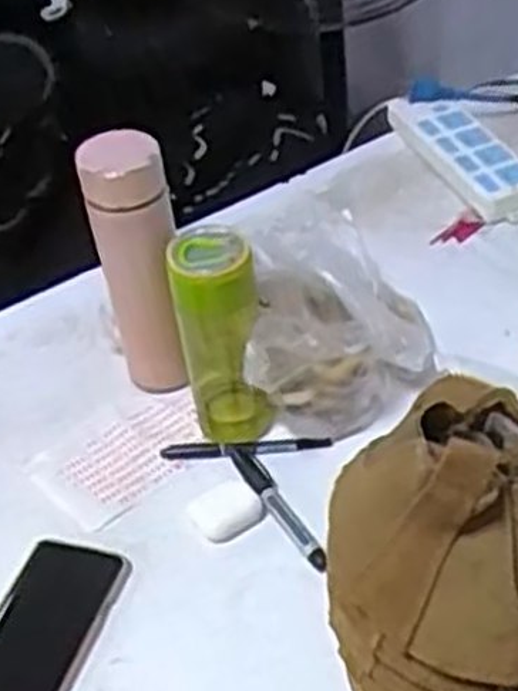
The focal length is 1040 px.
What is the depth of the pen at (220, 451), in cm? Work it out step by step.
Edges: (160, 454), (332, 441)
Actual span across the line of sight: about 14.6 cm
Span in the image = sqrt((332 - 160)^2 + (454 - 441)^2) = 172 px
Distance = focal length * actual span / span in the image = 1040 * 14.6 / 172 = 88.3 cm
